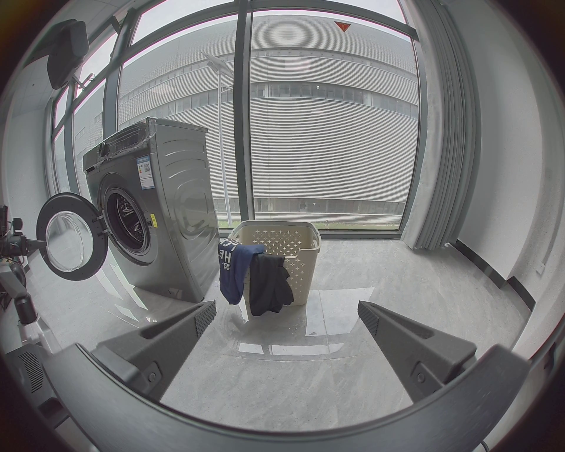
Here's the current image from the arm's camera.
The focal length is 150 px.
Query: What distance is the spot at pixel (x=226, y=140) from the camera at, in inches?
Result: 40.0 in
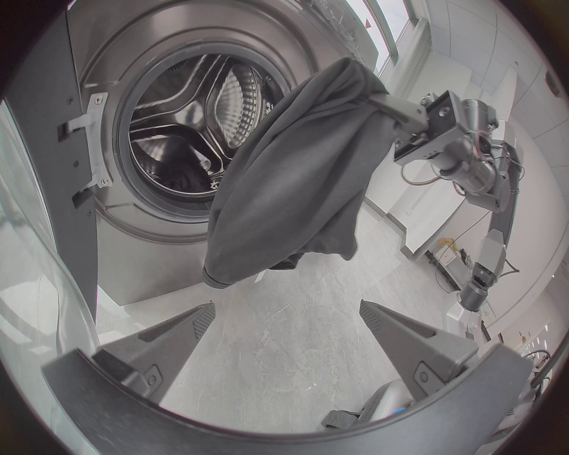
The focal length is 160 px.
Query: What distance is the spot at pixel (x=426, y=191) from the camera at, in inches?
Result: 58.2 in
